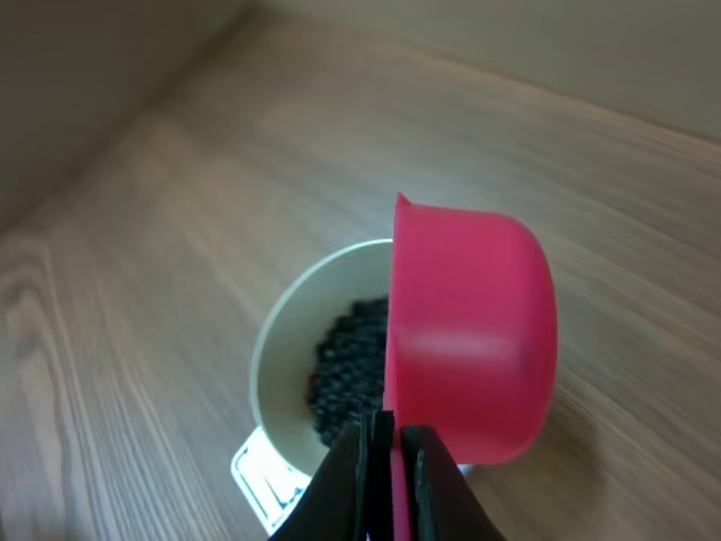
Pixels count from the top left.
The distance from the camera to the spot at pixel <323, 107> is 64.8 cm.
The spot at pixel <263, 114> has a depth from the camera of 70.0 cm.
The Euclidean distance from the spot at pixel <323, 107> to the spot at pixel <50, 235> measures 48.8 cm.
From the lens, the spot at pixel <715, 230> is about 35.1 cm away.
